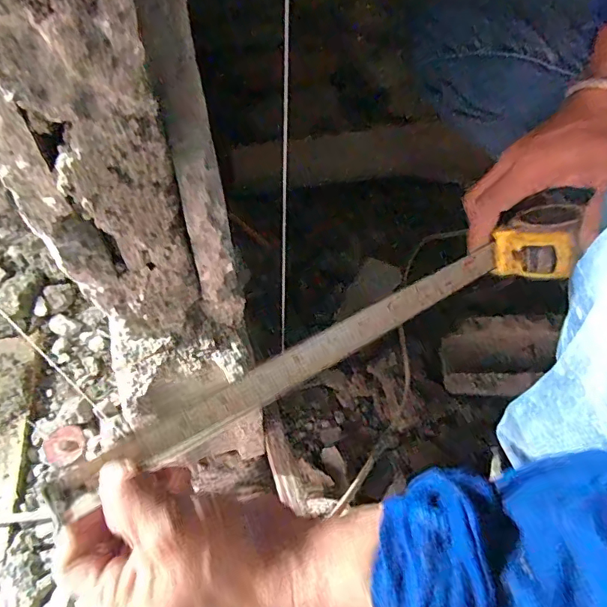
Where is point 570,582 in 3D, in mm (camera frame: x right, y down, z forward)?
(103, 108, 186)

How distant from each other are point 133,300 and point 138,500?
123 mm

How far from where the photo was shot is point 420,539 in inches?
8.48

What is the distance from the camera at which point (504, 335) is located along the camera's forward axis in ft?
1.863

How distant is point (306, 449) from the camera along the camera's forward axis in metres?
0.552

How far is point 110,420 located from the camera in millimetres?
589

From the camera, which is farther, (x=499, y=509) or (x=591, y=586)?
(x=499, y=509)

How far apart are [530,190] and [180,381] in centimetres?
27.4

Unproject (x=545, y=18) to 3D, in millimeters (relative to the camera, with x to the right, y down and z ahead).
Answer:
(202, -237, 402)

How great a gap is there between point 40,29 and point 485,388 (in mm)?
533

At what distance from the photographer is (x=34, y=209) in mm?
221

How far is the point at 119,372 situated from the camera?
32.5 centimetres

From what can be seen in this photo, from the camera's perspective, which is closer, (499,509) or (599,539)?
(599,539)

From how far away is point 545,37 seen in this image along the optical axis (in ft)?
1.334

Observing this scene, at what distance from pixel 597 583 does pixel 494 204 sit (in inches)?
9.36

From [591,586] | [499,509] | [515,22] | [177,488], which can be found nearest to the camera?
[591,586]

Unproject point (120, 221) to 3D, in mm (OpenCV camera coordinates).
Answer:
(-87, -39, 231)

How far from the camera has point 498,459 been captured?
0.417 m

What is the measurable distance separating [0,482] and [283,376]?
18.68 inches

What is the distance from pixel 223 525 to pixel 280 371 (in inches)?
3.65

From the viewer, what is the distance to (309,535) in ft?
0.773

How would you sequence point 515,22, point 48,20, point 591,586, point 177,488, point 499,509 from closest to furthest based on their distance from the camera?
1. point 48,20
2. point 591,586
3. point 499,509
4. point 177,488
5. point 515,22

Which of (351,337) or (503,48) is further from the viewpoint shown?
(503,48)
